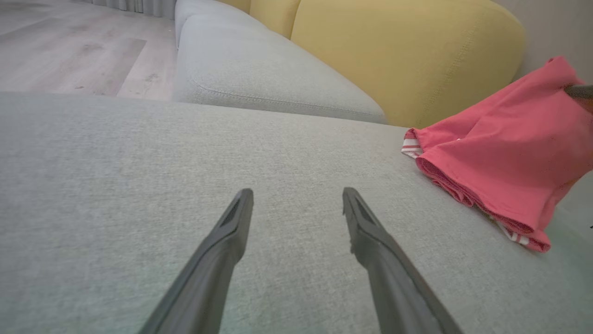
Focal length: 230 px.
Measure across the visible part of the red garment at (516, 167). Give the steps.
Actual size ≈ 16.0 cm
Edges: (483, 100), (546, 227)
Size in the image = √((546 − 483)² + (227 − 100)²) = 142 px
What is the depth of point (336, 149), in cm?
25.8
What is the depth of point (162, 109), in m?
0.24
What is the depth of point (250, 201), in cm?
9.8
